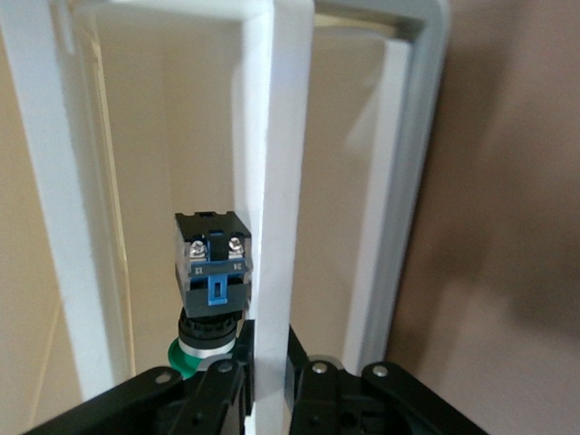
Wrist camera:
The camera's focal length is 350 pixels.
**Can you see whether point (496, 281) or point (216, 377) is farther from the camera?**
point (496, 281)

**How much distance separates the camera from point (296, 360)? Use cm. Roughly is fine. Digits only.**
13

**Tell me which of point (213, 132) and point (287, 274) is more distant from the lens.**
point (213, 132)

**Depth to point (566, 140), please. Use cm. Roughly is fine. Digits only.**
12

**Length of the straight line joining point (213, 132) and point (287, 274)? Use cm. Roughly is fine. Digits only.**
13

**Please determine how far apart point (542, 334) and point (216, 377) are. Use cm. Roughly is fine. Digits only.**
12

